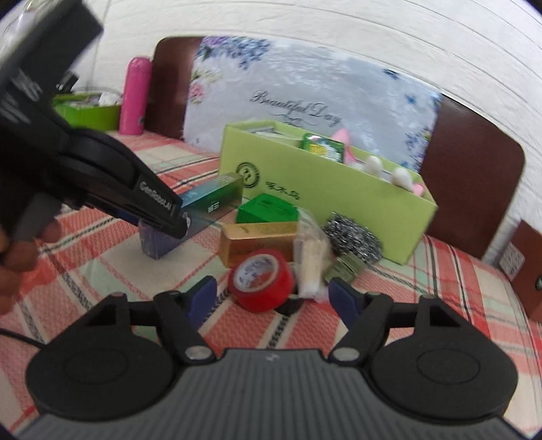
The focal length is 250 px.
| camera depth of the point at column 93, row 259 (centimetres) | 17.6 |
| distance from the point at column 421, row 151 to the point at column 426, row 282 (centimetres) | 22.2 |
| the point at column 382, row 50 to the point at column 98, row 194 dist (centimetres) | 46.2 |
